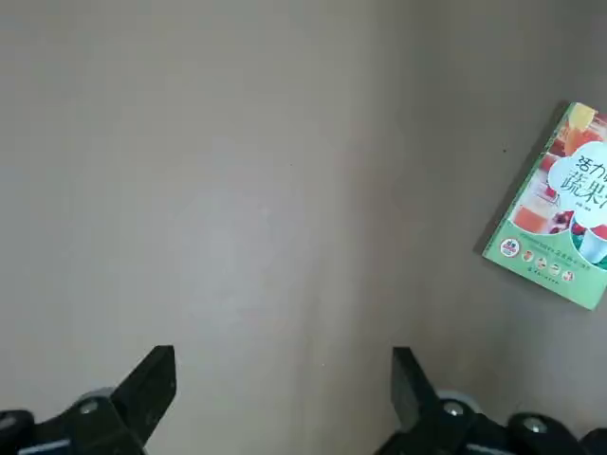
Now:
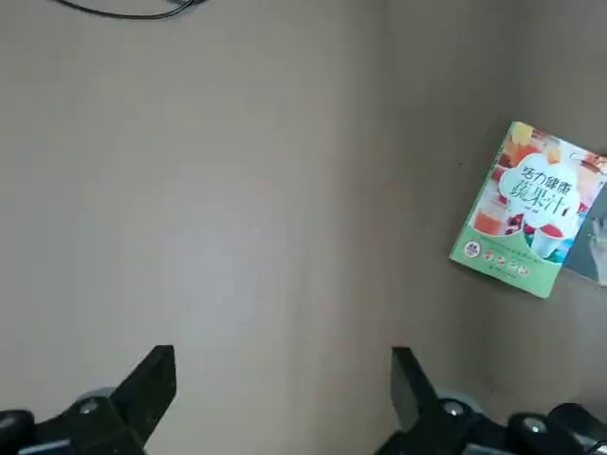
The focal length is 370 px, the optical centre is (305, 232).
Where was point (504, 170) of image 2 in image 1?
[555, 159]
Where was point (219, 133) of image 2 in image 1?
[233, 97]
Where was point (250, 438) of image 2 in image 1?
[247, 435]
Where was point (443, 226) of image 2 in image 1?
[478, 219]
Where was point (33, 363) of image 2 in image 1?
[22, 336]
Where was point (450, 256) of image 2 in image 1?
[484, 254]
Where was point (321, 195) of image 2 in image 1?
[343, 175]
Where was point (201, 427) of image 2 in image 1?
[195, 419]
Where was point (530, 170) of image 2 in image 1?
[587, 160]
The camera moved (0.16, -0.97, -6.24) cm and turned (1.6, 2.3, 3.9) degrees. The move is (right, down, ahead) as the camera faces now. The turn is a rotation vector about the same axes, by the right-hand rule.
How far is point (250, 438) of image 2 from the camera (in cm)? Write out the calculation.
In image 1: (247, 435)
Lens distortion: small
Corrected for the turn = (247, 435) rotated by (-1.6, -2.3, -3.9) degrees = (245, 454)
Parallax in y = 454 - 438 = 16 px
Pixels from centre = 454 - 232 = 222 px
Depth = (focal length · move down - pixels from centre · move ahead) / parallax = (370 · (-0.97) - 222 · (-6.24)) / 16 = (-358.9 - (-1385.28)) / 16 = 1026.38 / 16 = 64.1 cm
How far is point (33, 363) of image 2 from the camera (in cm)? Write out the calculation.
In image 1: (22, 336)
Lens distortion: small
Corrected for the turn = (22, 336) rotated by (-1.6, -2.3, -3.9) degrees = (3, 371)
Parallax in x = 3 - 33 = -30 px
Pixels from centre = 3 - 305 = -302 px
Depth = (focal length · move right - pixels from centre · move ahead) / parallax = (370 · 0.16 - (-302) · (-6.24)) / (-30) = (59.2 - 1884.48) / (-30) = -1825.28 / (-30) = 60.8 cm
